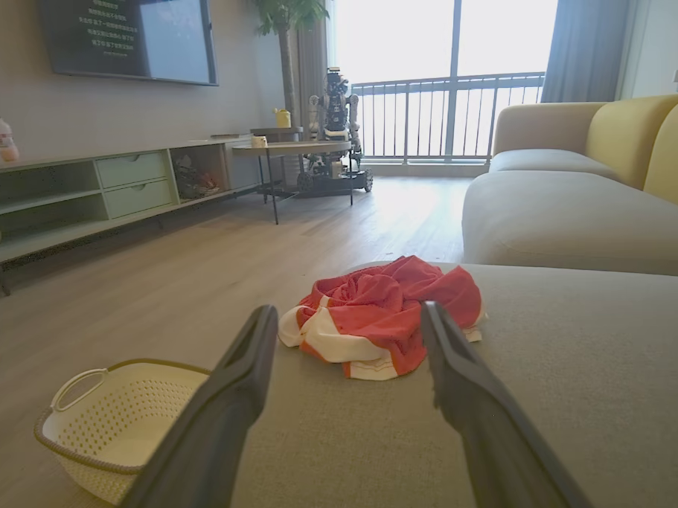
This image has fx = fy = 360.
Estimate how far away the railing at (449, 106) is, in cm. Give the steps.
Actual size ≈ 84.0 cm
Endpoints: (448, 77), (453, 159)
Size in pixels = sqrt((453 - 448)^2 + (159 - 77)^2) = 82 px
Distance from the camera = focal length * actual size / size in pixels = 360 * 84.0 / 82 = 368.8 cm
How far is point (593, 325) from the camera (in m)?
0.38
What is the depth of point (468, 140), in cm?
392.1
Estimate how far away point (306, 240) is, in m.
2.01
